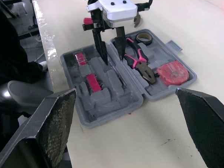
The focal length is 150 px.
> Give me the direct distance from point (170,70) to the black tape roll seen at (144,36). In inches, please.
I'd say 5.2 in.
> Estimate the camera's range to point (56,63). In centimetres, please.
Close to 35.7 cm.
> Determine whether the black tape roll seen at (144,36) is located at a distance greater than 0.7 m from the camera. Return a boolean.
False
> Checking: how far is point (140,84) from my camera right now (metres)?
0.282 m, roughly.
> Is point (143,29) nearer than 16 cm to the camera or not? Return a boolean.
False
